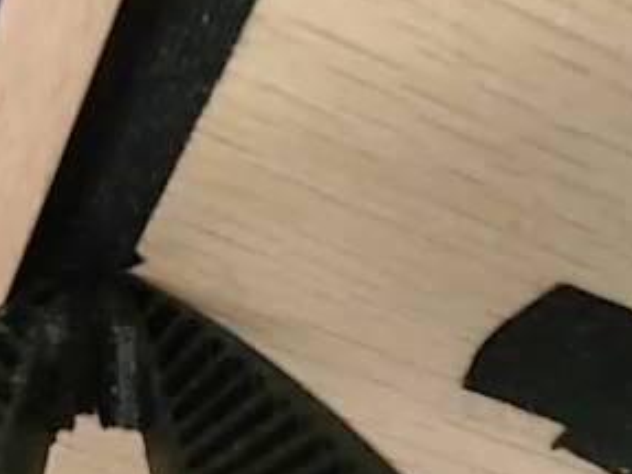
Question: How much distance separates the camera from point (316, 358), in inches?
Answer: Point (316, 358) appears at a camera distance of 5.0 in.

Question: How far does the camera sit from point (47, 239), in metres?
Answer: Point (47, 239) has a depth from the camera of 0.113 m.

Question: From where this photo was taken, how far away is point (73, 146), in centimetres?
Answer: Measured from the camera, point (73, 146) is 10.6 cm away.

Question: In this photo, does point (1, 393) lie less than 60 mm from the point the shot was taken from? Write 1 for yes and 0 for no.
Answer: 0

